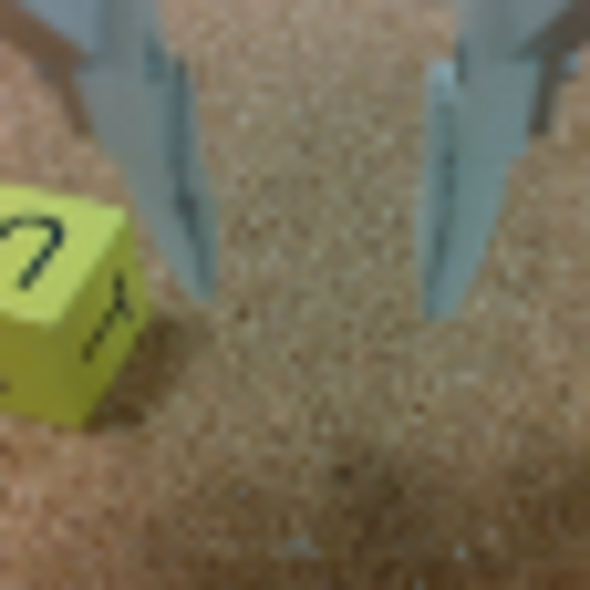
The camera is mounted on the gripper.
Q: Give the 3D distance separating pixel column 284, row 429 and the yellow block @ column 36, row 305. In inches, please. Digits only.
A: 2.3
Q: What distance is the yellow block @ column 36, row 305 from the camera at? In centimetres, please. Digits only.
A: 21.8
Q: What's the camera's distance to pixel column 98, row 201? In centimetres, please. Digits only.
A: 29.0
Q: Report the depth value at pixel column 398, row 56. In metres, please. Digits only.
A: 0.335
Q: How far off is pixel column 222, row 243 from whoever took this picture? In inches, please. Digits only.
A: 11.0
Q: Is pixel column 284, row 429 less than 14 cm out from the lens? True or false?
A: False
